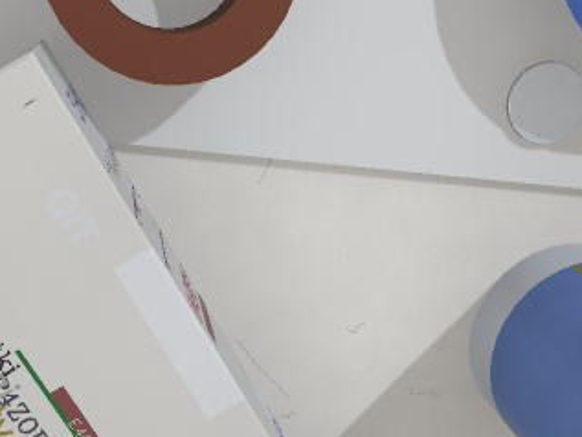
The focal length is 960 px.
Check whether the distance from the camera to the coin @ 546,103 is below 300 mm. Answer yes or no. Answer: Yes
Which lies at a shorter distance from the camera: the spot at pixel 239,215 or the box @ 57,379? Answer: The box @ 57,379
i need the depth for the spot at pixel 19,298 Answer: 187 mm
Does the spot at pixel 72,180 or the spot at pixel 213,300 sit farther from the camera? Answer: The spot at pixel 213,300
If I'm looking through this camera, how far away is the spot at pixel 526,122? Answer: 234 mm
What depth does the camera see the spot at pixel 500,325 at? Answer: 236 mm
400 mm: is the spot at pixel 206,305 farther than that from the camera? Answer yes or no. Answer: No
